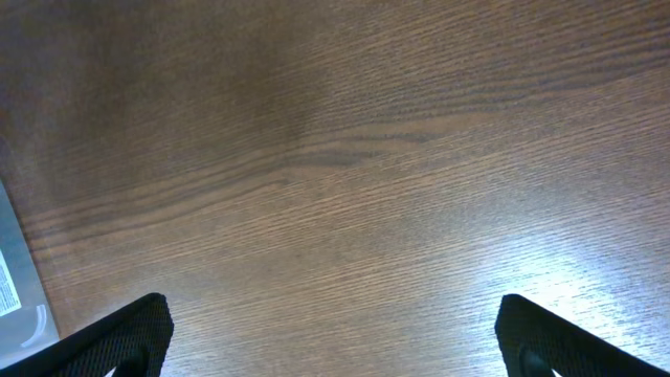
Prompt: Straight-line distance, the spot at pixel column 422, row 196 to the spot at pixel column 344, row 76 (inches)?
Response: around 3.6 inches

Prompt: What's the distance from my viewpoint to the spot at pixel column 415, row 178 (inches)?
Response: around 8.6 inches

Prompt: Please estimate how far the spot at pixel column 339, row 52 lies from the spot at pixel column 415, row 178. In inches, please.
Response: around 3.7 inches

Prompt: How far into the scene is the spot at pixel column 391, row 152, counting from the camera (inches)?
Response: around 8.6 inches

Prompt: What's the camera depth reading for the spot at pixel column 542, row 114 (inches)?
Response: around 8.1 inches

